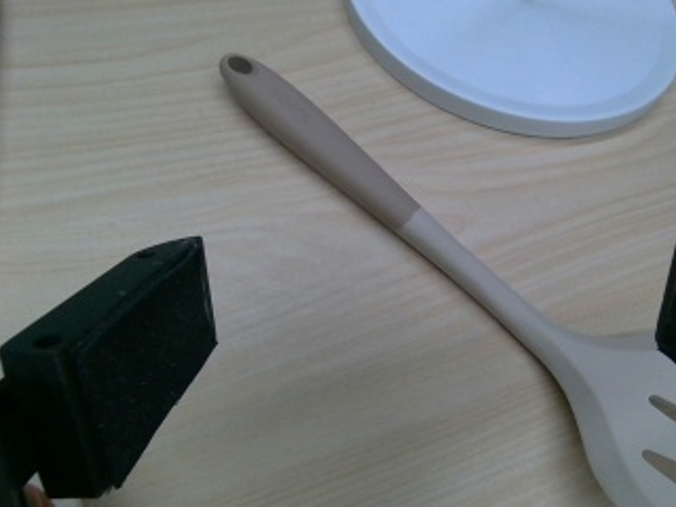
Question: Could you tell me the width of the slim pale handle at pixel 271,100?
Answer: 2.1 centimetres

Question: The slim pale handle at pixel 271,100 to the slotted spatula at pixel 672,455, how far?
(A) 20.6 centimetres
(B) 39.9 centimetres
Answer: A

